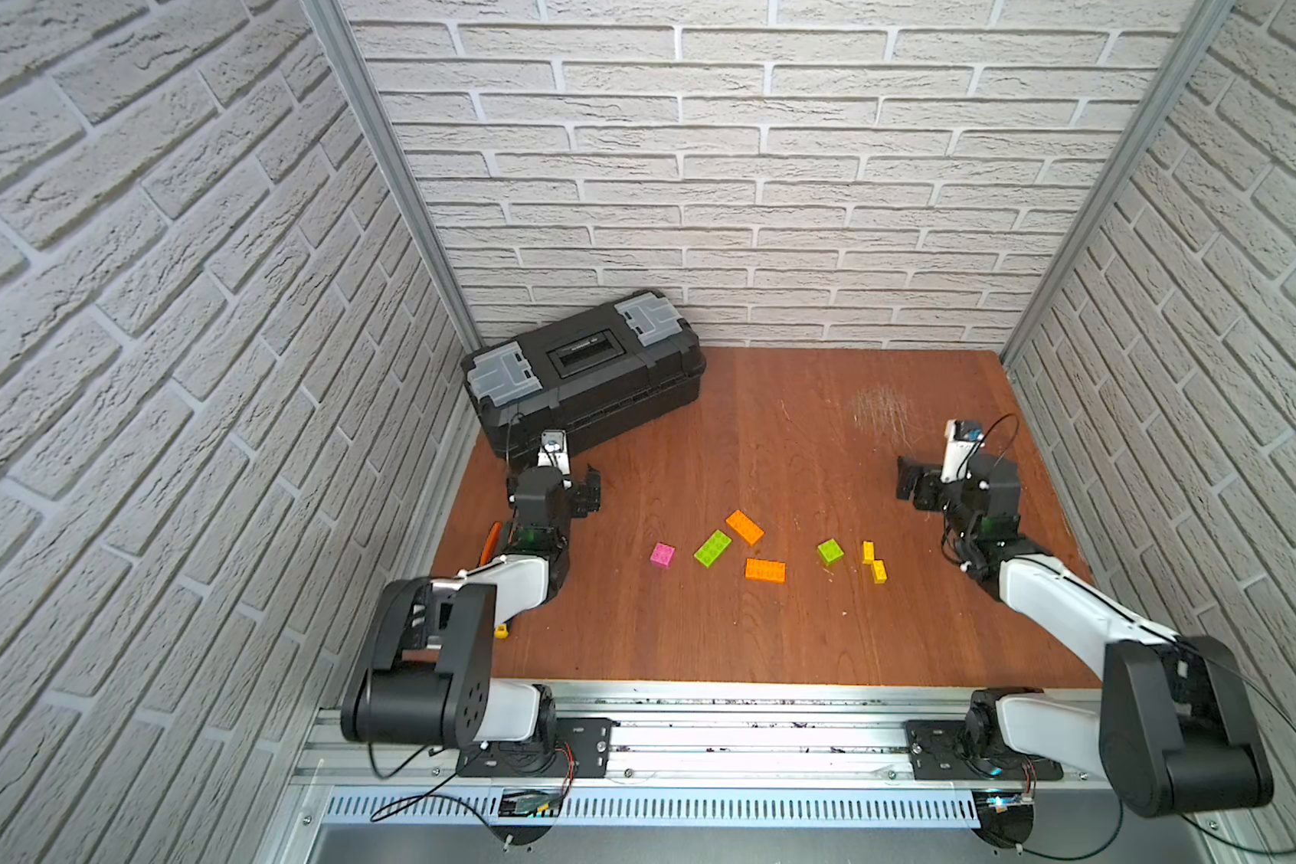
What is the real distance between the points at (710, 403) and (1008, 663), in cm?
67.9
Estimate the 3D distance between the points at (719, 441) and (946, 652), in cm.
52.6
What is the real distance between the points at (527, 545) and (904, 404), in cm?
78.9
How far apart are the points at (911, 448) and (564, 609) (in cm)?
69.5
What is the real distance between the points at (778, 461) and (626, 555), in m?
0.33
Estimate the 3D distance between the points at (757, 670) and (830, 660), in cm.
11.1
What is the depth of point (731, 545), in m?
0.95
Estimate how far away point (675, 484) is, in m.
1.03
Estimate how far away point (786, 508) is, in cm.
99.0
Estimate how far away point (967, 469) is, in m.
0.70
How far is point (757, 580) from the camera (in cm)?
91.1
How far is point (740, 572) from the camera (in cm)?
92.1
